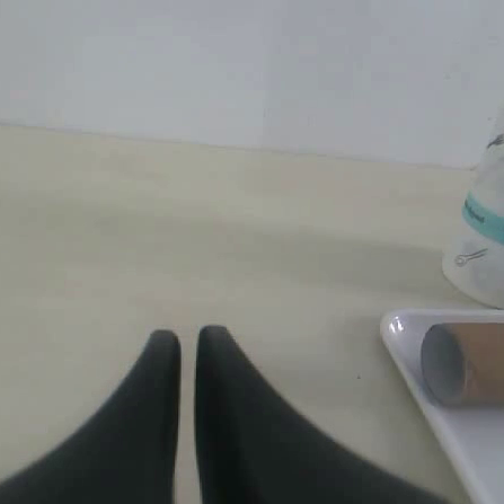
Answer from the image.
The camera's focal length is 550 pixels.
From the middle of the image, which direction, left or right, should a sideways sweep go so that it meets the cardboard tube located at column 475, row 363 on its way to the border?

right

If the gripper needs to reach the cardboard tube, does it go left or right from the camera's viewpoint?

right

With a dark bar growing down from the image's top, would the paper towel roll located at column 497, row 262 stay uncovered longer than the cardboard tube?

no

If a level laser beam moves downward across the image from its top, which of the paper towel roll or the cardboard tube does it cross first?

the paper towel roll

